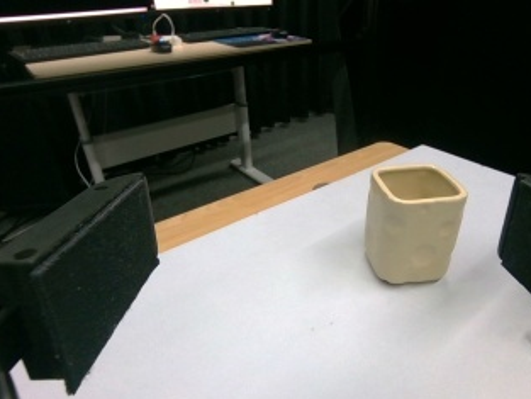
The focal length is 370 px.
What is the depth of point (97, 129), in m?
1.91
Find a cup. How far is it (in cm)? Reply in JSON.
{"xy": [414, 223], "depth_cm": 35.4}
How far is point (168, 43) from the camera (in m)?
1.31
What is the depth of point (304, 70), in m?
2.72
